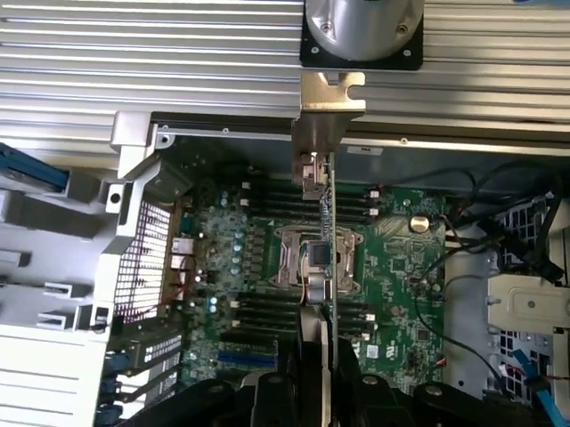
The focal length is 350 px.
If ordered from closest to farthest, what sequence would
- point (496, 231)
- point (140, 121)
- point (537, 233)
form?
point (140, 121) < point (537, 233) < point (496, 231)

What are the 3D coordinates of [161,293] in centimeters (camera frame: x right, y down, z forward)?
(-13.2, 8.1, 37.5)

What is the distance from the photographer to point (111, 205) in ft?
0.947

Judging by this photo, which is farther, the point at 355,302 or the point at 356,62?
the point at 356,62

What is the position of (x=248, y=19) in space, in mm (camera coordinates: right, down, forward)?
(-51, -280, 490)

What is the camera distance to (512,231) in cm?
37.0

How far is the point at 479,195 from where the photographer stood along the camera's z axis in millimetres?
391

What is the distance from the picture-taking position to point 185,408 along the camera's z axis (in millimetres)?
84

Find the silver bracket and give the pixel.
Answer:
[321, 133]

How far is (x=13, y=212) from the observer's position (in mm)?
315

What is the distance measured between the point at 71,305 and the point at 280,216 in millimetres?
281

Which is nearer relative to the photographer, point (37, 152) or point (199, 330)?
point (199, 330)

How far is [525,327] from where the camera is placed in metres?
0.295

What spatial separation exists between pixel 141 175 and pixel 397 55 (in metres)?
0.358

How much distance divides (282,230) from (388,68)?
0.833 ft

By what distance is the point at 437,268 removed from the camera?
38.8cm

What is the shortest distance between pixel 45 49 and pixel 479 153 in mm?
588

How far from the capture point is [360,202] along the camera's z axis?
1.331 feet
